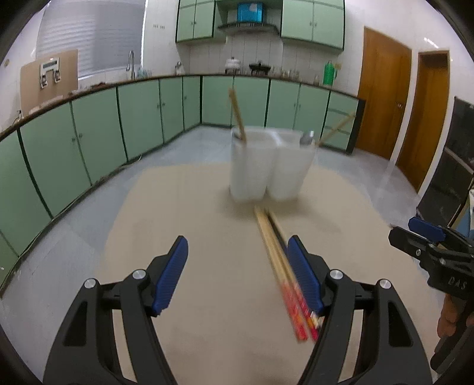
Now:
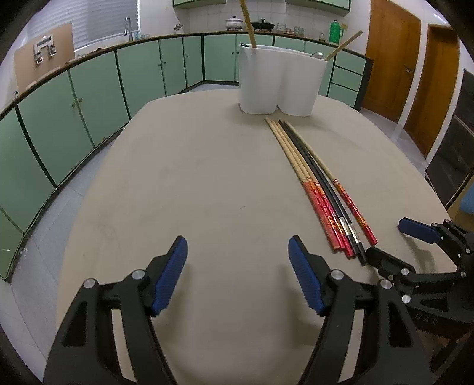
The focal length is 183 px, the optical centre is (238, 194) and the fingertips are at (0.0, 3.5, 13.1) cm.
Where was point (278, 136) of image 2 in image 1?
[263, 234]
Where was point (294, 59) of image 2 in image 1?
[283, 152]
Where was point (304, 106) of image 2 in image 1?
[291, 192]
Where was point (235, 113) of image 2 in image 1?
[225, 202]
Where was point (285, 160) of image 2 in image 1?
[267, 263]
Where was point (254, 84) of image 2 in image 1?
[244, 175]
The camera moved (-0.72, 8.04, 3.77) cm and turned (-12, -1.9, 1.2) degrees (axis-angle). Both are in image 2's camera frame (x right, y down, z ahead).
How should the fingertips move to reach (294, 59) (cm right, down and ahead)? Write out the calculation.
Match in image 1: (283, 152)
Lens distortion: too large to triangulate
Depth ~ 21.0 cm
Right of the camera ~ 8.4 cm
Down from the camera ~ -20.2 cm
Offset = (right, down, depth) - fingertips = (8.4, -20.2, 21.0) - (0.0, 3.5, 13.1) = (8.4, -23.7, 7.9) cm
If I closed now, would that point be between the fingertips? no
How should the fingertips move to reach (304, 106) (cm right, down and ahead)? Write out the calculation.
Match in image 1: (291, 192)
Lens distortion: too large to triangulate
Depth ~ 28.0 cm
Right of the camera ~ 11.6 cm
Down from the camera ~ -15.5 cm
Offset = (right, down, depth) - fingertips = (11.6, -15.5, 28.0) - (0.0, 3.5, 13.1) = (11.6, -19.0, 14.9) cm
If I closed now, would that point be between the fingertips? no
